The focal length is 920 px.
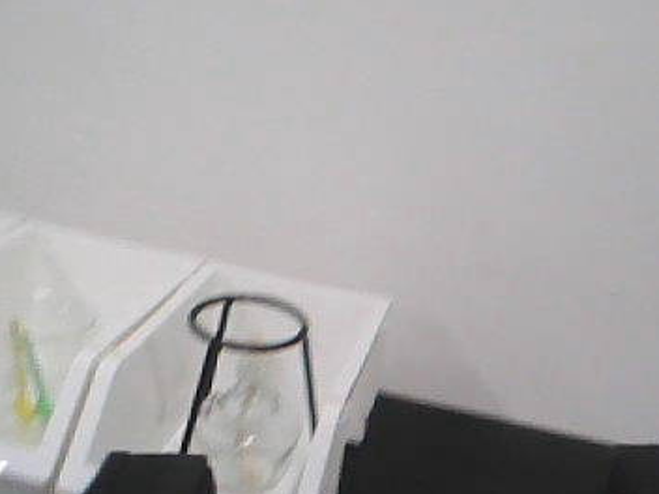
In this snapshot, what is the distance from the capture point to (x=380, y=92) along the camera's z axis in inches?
28.95

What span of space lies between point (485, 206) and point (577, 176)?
77mm

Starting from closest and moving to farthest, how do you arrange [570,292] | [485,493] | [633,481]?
[633,481] < [485,493] < [570,292]

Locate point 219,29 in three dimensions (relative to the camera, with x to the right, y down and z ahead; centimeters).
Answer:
(-8.5, -17.2, 74.9)

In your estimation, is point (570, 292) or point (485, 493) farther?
point (570, 292)

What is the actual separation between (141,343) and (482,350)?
301 mm

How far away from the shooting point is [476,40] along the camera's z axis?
2.309 feet

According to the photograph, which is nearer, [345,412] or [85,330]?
[345,412]

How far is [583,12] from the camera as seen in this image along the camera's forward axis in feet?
2.222

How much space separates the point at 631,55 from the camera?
67.8 centimetres

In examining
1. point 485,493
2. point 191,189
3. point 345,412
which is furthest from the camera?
point 191,189

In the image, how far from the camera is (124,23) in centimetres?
76.6

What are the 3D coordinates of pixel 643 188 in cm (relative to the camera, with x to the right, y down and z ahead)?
(24.4, -4.6, 70.9)

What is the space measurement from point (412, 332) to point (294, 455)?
0.183 meters

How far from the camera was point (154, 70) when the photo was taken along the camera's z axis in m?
0.774

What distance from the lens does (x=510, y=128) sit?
719mm

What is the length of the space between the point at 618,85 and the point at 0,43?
1.634 ft

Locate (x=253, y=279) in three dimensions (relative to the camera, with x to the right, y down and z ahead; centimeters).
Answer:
(-6.1, 2.7, 75.7)

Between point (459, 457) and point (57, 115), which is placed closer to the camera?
point (459, 457)

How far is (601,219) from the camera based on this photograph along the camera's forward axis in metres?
0.725

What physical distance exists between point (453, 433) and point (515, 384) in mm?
70

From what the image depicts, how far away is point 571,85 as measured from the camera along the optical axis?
696mm

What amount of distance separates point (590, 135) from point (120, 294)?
0.396 metres
